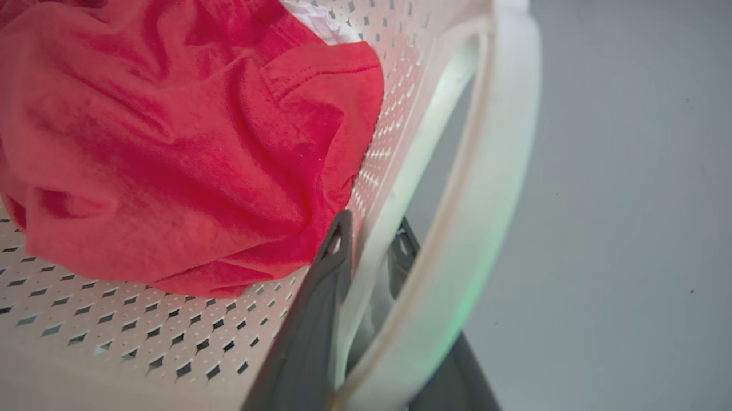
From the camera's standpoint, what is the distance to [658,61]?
36.7 cm

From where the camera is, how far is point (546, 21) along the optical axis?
1.205 ft

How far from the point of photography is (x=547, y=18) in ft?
1.203

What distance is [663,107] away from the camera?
1.209ft

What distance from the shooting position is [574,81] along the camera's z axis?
1.215 ft
